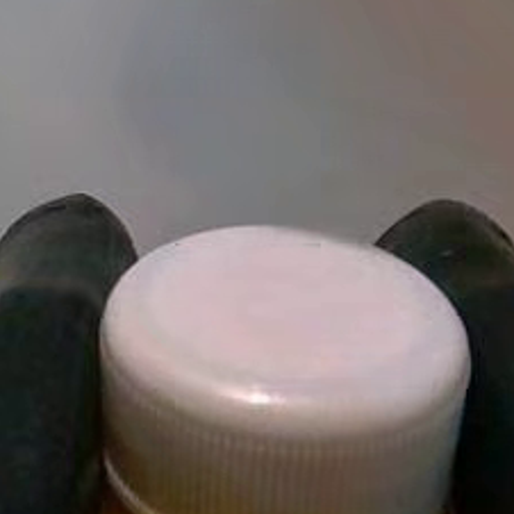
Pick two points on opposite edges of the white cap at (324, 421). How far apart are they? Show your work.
Real size ≈ 2.4 cm
Edges: (105, 421), (458, 421)
Size in the image = 458 - 105 = 353 px
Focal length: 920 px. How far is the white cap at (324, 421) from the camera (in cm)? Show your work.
Depth = focal length · real size / size in the image = 920 · 2.4 / 353 = 6.3 cm
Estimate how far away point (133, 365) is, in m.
0.063
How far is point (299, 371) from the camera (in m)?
0.062
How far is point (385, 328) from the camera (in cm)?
6.6
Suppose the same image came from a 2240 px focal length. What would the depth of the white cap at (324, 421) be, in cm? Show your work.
Depth = focal length · real size / size in the image = 2240 · 2.4 / 353 = 15.2 cm
